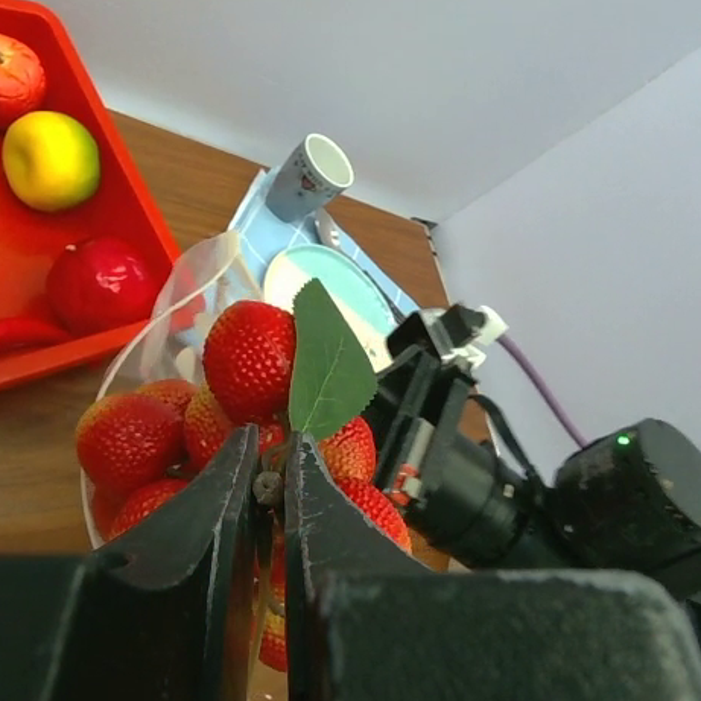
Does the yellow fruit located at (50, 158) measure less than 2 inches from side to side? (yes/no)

No.

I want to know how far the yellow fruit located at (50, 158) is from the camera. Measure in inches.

17.0 inches.

